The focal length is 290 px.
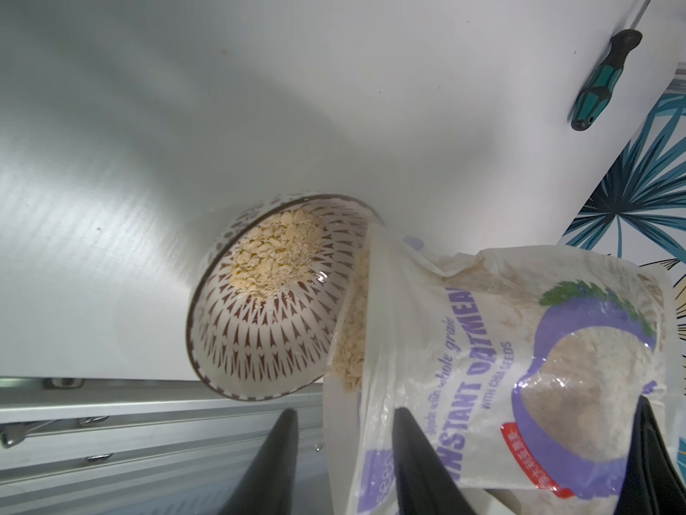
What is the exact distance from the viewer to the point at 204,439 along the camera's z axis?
230 millimetres

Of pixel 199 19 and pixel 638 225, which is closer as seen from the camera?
pixel 199 19

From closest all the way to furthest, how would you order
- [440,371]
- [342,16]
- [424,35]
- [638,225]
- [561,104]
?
1. [440,371]
2. [342,16]
3. [424,35]
4. [561,104]
5. [638,225]

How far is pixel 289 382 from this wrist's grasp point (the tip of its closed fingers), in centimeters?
8.5

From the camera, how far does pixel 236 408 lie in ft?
0.777

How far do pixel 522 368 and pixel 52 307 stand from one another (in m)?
0.208

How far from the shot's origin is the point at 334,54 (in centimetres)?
15.3

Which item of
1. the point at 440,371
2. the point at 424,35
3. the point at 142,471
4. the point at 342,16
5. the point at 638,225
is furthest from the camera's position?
the point at 638,225

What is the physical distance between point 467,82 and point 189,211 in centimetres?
21.7

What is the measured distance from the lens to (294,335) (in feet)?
0.621

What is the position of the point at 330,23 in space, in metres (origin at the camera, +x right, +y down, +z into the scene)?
(-0.006, -0.110, 0.145)

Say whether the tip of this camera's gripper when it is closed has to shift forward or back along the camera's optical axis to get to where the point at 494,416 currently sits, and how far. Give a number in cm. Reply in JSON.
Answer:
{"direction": "forward", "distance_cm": 2.7}

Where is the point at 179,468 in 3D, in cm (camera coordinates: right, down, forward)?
(-12.8, 15.5, 22.7)

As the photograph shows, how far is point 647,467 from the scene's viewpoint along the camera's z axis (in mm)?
144

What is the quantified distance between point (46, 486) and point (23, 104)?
7.77 inches

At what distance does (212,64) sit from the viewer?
0.125 m

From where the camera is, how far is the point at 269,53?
0.135 meters

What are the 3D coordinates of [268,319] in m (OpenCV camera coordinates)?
(-0.047, 0.037, 0.184)

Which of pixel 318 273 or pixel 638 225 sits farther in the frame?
pixel 638 225

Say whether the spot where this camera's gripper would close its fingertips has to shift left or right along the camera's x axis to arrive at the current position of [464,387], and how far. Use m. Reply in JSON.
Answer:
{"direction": "right", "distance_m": 0.048}

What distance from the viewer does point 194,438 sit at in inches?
8.75

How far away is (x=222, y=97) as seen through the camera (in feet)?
0.435

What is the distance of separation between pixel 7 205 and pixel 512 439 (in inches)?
8.65

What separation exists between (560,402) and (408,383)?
0.073 metres

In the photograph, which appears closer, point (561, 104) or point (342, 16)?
point (342, 16)

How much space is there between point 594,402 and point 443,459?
2.80 inches

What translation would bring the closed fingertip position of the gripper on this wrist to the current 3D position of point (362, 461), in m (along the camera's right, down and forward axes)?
(0.007, 0.024, 0.016)
